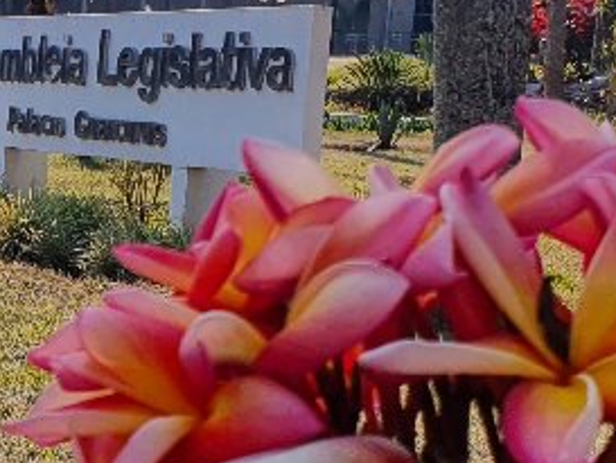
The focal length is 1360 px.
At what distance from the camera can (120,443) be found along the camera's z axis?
0.52 metres

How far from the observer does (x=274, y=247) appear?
0.50m

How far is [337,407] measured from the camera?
52cm

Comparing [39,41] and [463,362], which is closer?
[463,362]

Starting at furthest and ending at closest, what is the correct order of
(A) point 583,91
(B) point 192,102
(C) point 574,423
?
(A) point 583,91, (B) point 192,102, (C) point 574,423

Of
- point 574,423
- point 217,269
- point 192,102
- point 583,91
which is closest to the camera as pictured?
point 574,423

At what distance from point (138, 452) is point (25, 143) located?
8.79 meters

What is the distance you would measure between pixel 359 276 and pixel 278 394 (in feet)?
0.16

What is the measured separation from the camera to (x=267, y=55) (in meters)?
7.16

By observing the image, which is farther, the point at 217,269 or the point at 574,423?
the point at 217,269

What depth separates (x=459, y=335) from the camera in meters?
0.50

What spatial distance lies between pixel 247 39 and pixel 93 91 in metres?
1.51

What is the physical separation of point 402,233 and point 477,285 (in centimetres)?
3

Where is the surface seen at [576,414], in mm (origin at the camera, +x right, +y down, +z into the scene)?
(86, 59, 446)

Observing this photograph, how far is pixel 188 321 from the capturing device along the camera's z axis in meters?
0.51

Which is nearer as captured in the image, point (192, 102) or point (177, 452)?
point (177, 452)

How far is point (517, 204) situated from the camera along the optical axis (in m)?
0.53

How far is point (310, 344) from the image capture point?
46 centimetres

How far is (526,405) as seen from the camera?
46cm

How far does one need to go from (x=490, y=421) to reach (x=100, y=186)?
10.9 metres

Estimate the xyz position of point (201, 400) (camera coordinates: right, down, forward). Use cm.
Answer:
(-4, 6, 48)

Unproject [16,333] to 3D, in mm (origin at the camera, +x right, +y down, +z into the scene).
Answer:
(-1245, 435, 5728)

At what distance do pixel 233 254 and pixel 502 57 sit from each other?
568 cm
